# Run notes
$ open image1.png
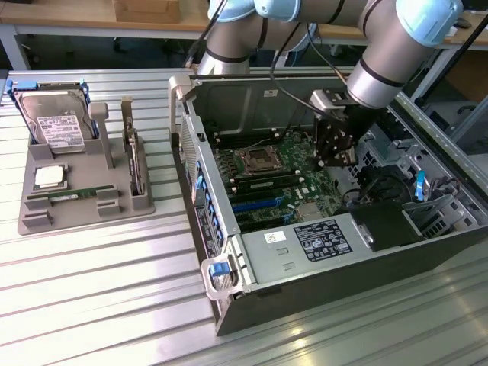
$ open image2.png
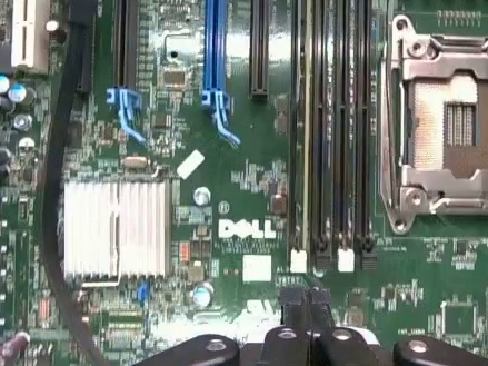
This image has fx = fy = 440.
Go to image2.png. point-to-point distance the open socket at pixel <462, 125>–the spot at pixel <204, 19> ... 130mm
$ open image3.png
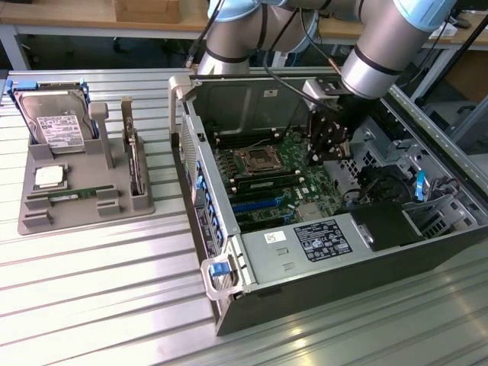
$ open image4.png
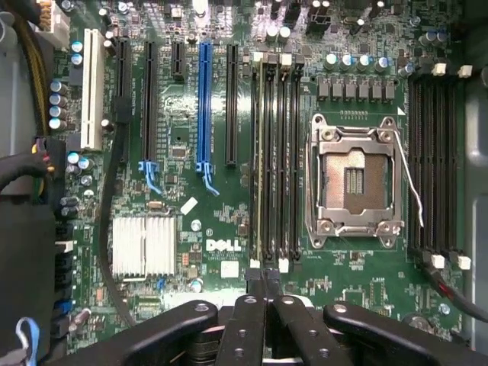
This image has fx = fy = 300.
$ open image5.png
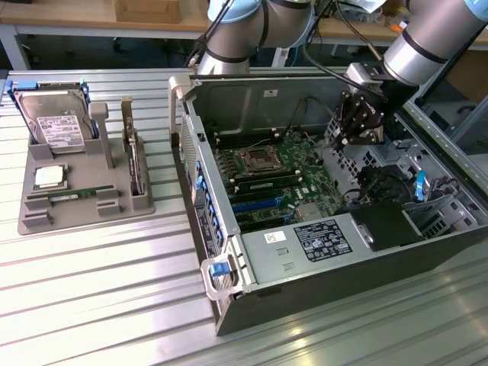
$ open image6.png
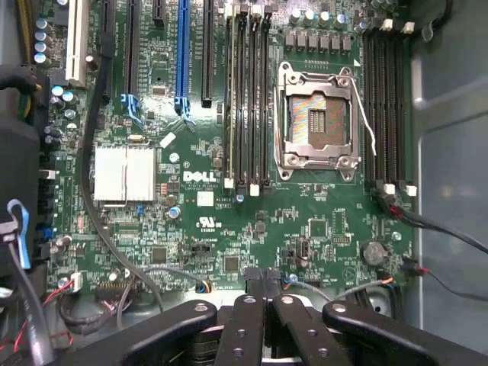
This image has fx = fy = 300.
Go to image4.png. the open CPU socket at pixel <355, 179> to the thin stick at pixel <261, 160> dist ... 74mm
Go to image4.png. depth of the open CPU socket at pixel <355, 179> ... 231mm
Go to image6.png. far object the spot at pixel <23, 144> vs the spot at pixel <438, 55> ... The spot at pixel <438, 55>
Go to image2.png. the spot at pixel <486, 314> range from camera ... 202mm
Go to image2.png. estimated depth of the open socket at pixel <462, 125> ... 199mm
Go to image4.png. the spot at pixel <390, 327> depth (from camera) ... 88mm
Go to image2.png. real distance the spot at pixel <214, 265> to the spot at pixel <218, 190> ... 34mm
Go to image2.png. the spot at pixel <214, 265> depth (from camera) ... 205mm
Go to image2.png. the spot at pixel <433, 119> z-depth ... 198mm
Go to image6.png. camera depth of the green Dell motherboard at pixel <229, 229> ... 248mm
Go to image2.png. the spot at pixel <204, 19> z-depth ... 197mm
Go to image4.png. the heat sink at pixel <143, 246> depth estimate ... 219mm
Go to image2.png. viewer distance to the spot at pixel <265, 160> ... 204mm
